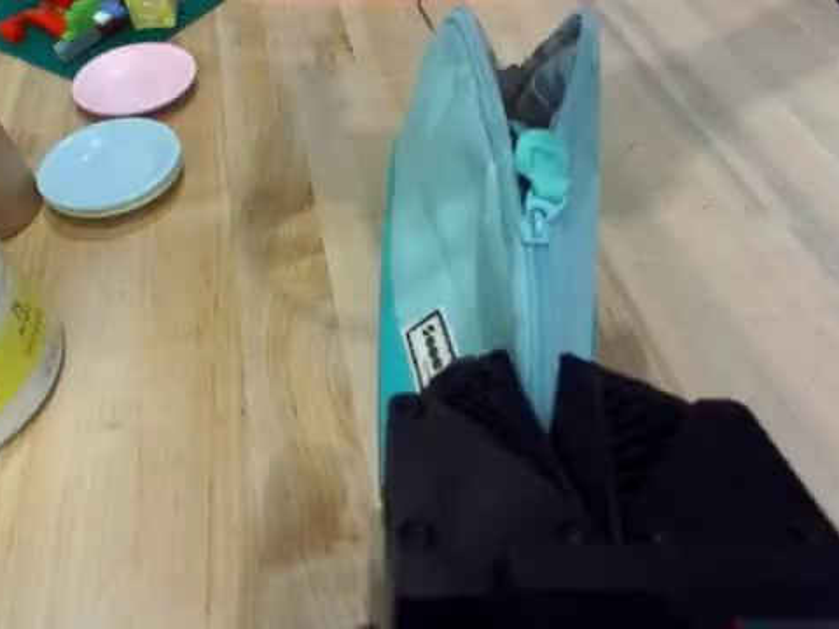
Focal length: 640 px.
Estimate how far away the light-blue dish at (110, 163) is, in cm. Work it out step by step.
True size: about 7.8 cm
Edge pixels: (43, 195), (175, 135)
Size in the image = sqrt((175 - 43)^2 + (195 - 135)^2) = 145 px
Depth = focal length * true size / size in the image = 640 * 7.8 / 145 = 34.4 cm
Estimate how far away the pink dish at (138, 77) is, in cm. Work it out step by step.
True size: about 7.9 cm
Edge pixels: (73, 95), (195, 64)
Size in the image = sqrt((195 - 73)^2 + (95 - 64)^2) = 126 px
Depth = focal length * true size / size in the image = 640 * 7.9 / 126 = 40.1 cm
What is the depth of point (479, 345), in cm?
19.8
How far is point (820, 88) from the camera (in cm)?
38.4
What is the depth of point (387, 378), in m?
0.226
